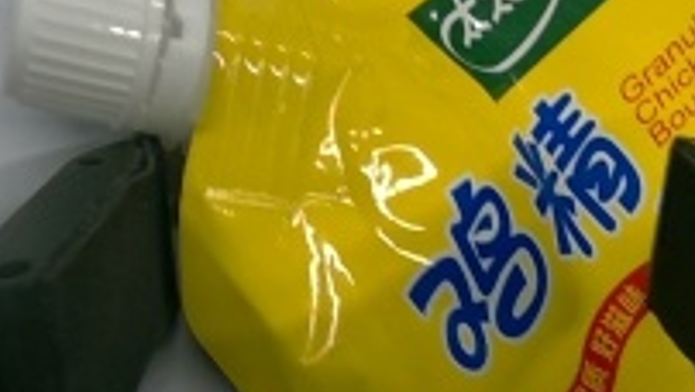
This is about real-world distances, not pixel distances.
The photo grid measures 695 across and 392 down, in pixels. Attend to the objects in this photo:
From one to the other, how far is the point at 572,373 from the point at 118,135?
0.228 feet

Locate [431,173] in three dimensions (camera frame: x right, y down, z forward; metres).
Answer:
(0.012, -0.003, 0.103)

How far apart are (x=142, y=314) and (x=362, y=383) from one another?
0.028 metres

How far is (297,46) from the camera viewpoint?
0.329 feet

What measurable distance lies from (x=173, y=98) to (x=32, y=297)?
35mm

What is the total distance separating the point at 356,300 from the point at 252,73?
0.104ft

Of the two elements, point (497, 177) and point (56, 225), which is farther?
point (497, 177)

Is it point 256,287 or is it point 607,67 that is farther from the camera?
point 607,67

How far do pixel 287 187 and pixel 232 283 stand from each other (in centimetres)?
1.4

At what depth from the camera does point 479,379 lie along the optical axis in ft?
0.317

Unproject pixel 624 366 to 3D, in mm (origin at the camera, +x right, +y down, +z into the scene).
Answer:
(40, 25, 105)

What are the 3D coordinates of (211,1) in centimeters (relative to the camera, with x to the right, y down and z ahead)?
(-1.6, -2.3, 9.2)

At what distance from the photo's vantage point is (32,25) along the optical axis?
0.084 metres

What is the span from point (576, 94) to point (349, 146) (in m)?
0.041

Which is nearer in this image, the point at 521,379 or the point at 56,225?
the point at 56,225

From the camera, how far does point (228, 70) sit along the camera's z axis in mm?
94

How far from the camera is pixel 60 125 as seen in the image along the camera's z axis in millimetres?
101

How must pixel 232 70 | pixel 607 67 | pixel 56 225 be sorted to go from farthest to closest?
pixel 607 67, pixel 232 70, pixel 56 225

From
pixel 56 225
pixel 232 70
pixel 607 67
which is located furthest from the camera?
pixel 607 67

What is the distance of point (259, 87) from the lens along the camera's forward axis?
0.096m

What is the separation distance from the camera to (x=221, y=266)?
0.092 m

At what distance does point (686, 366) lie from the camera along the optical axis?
0.107 metres

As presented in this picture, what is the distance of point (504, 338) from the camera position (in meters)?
0.100
